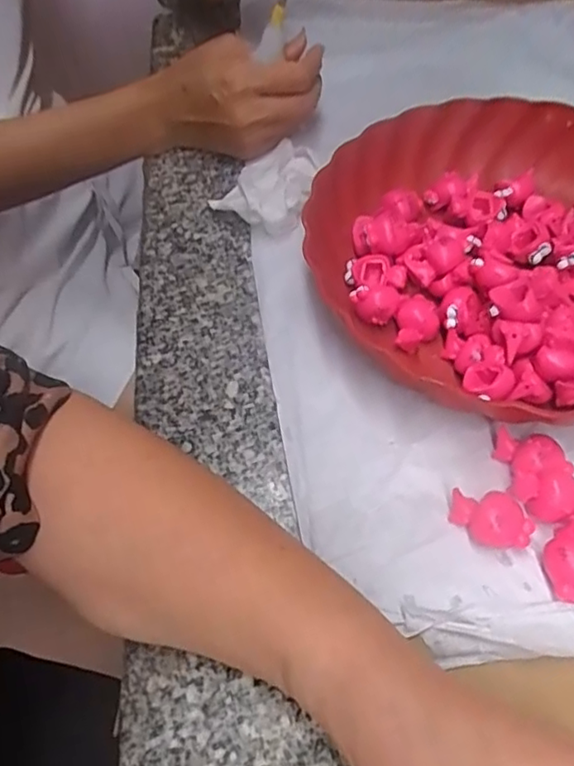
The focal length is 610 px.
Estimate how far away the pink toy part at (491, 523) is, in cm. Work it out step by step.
Opposite edges: (448, 516), (534, 524)
True span ≈ 4.0 cm
Apparent span = sqrt((534 - 448)^2 + (524 - 516)^2) = 86 px
Distance from the camera = focal length * true span / apparent span = 610 * 4.0 / 86 = 28.4 cm
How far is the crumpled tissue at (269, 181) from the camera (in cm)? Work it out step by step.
Opposite edges: (289, 139), (251, 225)
True span ≈ 6.7 cm
Apparent span = sqrt((289 - 251)^2 + (225 - 139)^2) = 94 px
Distance from the camera = focal length * true span / apparent span = 610 * 6.7 / 94 = 43.5 cm
